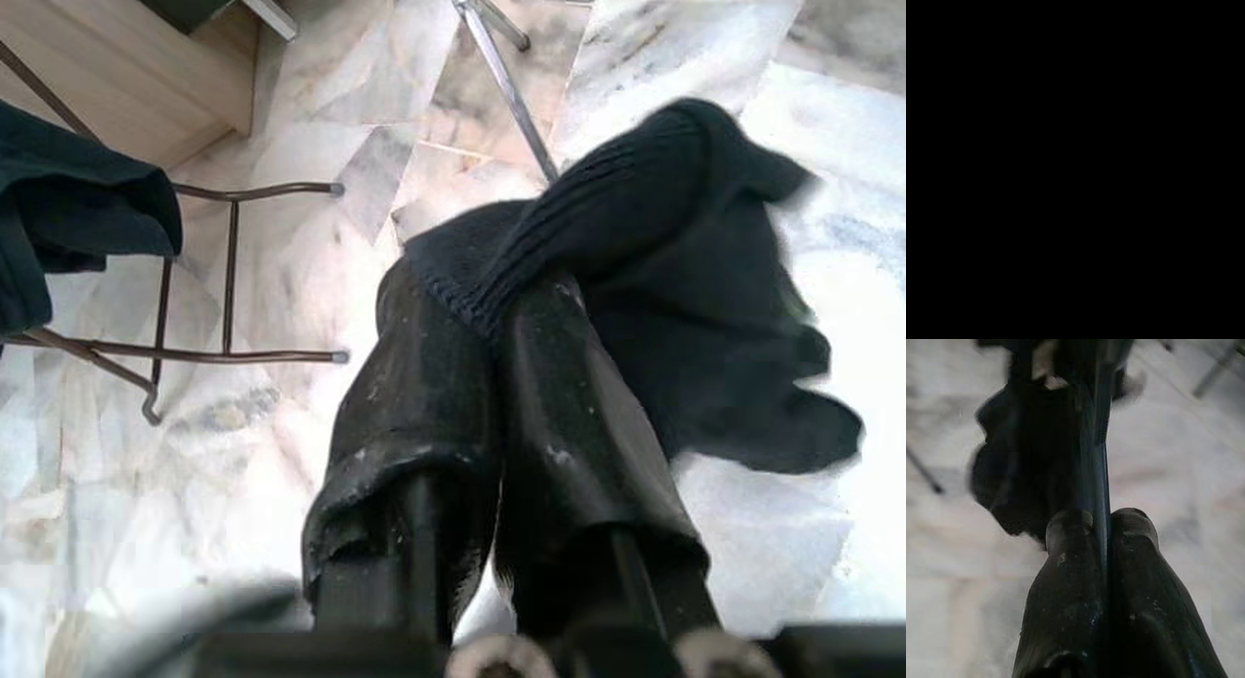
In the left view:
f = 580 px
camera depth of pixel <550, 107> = 3.4 ft
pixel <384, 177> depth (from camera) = 4.0 ft
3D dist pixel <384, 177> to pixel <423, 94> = 0.7 ft
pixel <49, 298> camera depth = 2.0 ft
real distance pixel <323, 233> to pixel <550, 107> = 1.8 ft
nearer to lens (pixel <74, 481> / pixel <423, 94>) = Pixel <423, 94>
